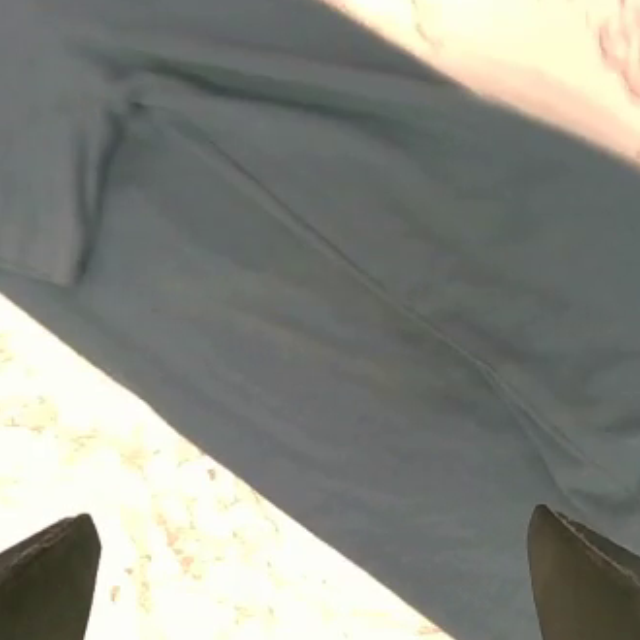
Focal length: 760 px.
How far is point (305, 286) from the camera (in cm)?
38.0
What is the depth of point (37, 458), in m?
0.48
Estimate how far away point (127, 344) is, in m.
0.43
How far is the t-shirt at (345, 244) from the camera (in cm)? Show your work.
Physical size ≈ 22.0 cm
Edge pixels: (202, 444), (458, 88)
Size in pixels = √((458 − 202)² + (444 − 88)²) = 438 px
Depth = focal length × physical size / size in pixels = 760 × 22.0 / 438 = 38.2 cm
